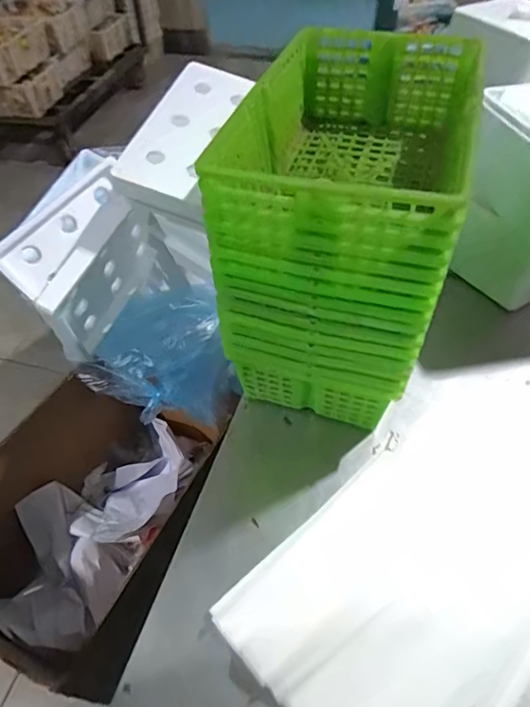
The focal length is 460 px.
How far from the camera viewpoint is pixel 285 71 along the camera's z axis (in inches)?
20.74

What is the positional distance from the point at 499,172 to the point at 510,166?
0.017m

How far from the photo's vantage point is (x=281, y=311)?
46.1cm

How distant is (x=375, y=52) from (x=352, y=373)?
1.232 feet

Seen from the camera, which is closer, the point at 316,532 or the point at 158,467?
the point at 316,532

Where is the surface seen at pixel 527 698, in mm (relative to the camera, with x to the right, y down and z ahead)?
(232, 305, 411)

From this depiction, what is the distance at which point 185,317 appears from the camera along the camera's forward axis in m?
0.714

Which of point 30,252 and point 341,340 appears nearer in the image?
point 341,340

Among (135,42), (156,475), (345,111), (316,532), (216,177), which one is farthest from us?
(135,42)

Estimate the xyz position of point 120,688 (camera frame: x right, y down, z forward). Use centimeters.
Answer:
(-13.4, 30.9, 42.9)

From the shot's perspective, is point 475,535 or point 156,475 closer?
point 475,535

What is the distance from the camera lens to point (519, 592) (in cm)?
49.4

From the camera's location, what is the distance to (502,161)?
25.26 inches

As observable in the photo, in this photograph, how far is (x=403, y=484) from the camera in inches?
21.66

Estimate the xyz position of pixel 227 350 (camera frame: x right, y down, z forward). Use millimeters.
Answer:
(-44, -4, 536)

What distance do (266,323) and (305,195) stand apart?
0.156 meters

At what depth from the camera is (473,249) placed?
72.2 centimetres

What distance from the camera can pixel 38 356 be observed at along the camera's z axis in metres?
1.532

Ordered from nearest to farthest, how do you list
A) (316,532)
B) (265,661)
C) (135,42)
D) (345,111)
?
1. (265,661)
2. (316,532)
3. (345,111)
4. (135,42)

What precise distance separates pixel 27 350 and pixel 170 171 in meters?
1.147

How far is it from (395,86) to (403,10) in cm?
169.7

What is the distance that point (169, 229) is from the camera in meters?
0.668

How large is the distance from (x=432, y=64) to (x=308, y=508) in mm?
522
